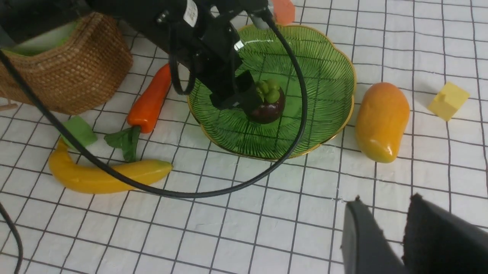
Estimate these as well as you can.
**How far does the camera sit from the mango at (383, 115)?
1) 23.5cm 2) 45.5cm**
2) 45.5cm

